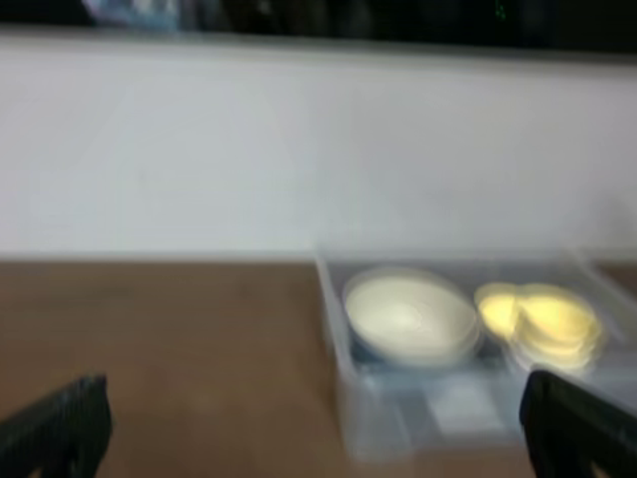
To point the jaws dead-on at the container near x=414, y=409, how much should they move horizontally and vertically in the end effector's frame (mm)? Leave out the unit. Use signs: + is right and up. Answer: +107, -266
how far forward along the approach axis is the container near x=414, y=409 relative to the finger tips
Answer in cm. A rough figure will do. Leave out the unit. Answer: 24
